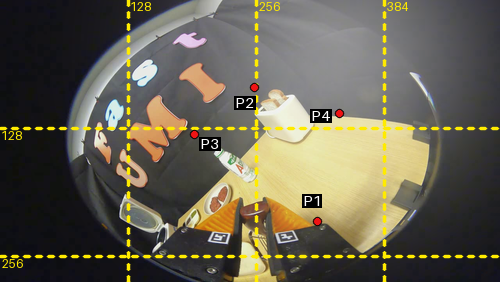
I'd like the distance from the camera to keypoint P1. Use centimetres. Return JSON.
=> {"answer_cm": 17.5}
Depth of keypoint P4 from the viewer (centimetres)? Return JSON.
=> {"answer_cm": 69.7}
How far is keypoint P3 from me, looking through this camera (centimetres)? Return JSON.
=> {"answer_cm": 67.7}
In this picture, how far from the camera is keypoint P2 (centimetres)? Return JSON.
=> {"answer_cm": 71.1}
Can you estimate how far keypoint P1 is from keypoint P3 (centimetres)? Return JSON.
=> {"answer_cm": 72.0}
